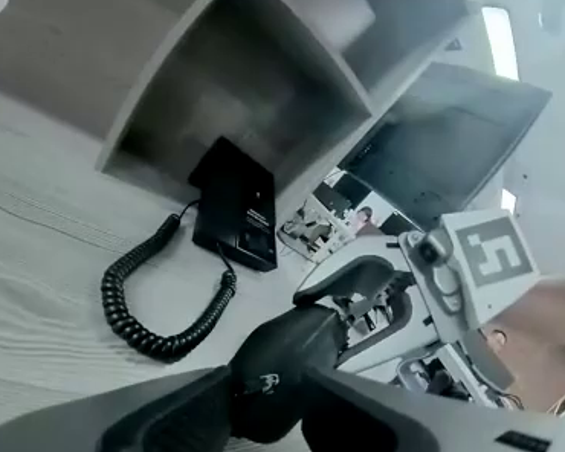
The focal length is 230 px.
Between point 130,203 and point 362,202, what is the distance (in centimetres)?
322.6

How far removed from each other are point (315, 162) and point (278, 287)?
8.08 inches

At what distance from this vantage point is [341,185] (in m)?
3.323

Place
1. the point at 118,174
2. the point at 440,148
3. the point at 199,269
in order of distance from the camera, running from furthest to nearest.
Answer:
the point at 440,148, the point at 118,174, the point at 199,269

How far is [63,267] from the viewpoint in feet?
0.368

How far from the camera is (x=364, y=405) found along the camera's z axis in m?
0.066

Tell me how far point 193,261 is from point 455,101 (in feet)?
3.382

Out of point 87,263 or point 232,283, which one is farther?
point 232,283

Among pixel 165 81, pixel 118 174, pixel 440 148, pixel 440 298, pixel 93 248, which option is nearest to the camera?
pixel 93 248

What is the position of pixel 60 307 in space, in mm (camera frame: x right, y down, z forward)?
(-129, 44, 93)

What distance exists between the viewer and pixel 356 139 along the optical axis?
340 mm

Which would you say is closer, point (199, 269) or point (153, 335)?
point (153, 335)

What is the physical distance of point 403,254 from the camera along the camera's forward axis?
0.201m

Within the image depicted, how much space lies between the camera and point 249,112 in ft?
1.247

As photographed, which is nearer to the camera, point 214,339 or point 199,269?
point 214,339

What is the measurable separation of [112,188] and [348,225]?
2852mm

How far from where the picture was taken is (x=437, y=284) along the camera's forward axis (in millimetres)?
170

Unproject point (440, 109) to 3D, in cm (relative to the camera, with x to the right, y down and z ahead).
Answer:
(59.6, -45.4, 75.8)

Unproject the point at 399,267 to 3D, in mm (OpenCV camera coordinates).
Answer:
(106, 36, 195)

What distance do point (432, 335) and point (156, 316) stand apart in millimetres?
217

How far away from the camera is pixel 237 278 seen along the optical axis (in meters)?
0.259

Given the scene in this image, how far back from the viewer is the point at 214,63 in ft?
1.037

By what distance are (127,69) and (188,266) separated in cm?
30.7
